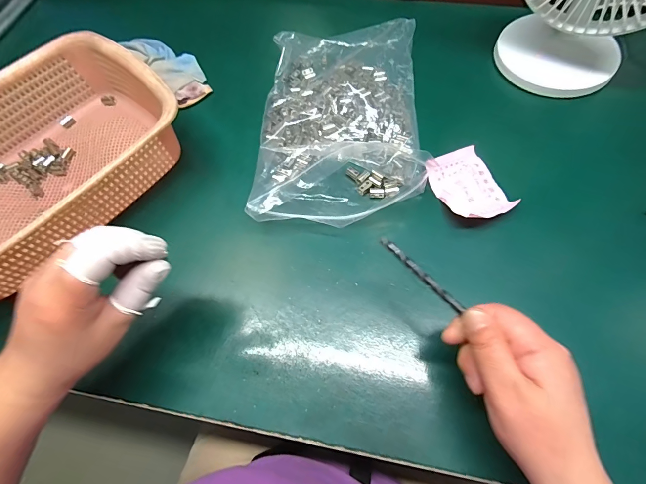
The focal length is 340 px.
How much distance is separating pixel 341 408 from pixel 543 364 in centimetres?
15.1

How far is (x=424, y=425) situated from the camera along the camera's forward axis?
0.872 ft

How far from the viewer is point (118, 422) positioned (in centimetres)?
75.5

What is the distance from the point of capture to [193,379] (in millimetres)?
292

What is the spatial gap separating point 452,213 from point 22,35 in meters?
0.717

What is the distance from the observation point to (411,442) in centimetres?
26.1

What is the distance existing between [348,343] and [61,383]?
0.684ft

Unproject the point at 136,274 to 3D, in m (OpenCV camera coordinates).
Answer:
(-0.126, 0.022, 0.227)

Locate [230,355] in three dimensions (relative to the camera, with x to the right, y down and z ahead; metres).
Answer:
(-0.082, 0.100, 0.296)

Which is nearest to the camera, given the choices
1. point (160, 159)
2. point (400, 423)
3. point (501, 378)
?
point (501, 378)

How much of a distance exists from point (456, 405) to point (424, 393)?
0.026m

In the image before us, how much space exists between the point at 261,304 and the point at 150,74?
10.26 inches

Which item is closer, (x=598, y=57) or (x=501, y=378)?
(x=501, y=378)

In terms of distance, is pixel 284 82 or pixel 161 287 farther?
pixel 284 82

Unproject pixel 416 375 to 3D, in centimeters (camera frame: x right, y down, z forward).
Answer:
(7.8, 11.1, 28.0)

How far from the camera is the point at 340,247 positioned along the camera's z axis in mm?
337

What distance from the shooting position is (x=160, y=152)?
34.8 centimetres

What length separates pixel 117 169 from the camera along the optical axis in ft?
1.032

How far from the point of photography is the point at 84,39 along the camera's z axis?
38.6 cm

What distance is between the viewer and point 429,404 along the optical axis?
0.271 metres

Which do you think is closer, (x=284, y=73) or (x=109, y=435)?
(x=284, y=73)

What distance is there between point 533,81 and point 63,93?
0.575m

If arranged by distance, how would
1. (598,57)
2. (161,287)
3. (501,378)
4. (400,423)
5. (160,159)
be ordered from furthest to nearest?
(598,57) > (160,159) > (161,287) > (400,423) > (501,378)
